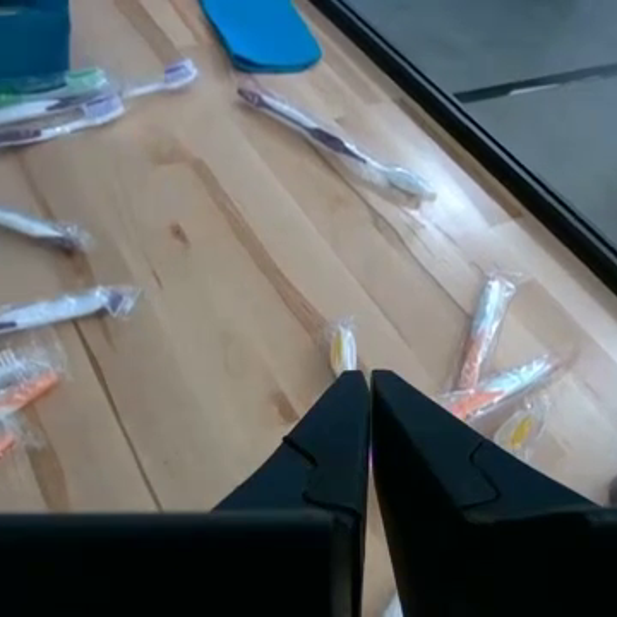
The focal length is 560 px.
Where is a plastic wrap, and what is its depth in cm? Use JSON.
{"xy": [60, 233], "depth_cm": 34.9}
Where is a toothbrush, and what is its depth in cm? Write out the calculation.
Location: (384, 173)
Edge pixels: (238, 92), (430, 198)
Size in pixels = sqrt((430 - 238)^2 + (198 - 92)^2) = 219 px
True size ≈ 18.9 cm
Depth = focal length * true size / size in pixels = 560 * 18.9 / 219 = 48.3 cm
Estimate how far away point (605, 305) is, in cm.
41.9
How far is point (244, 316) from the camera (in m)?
0.348
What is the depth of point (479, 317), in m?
0.378
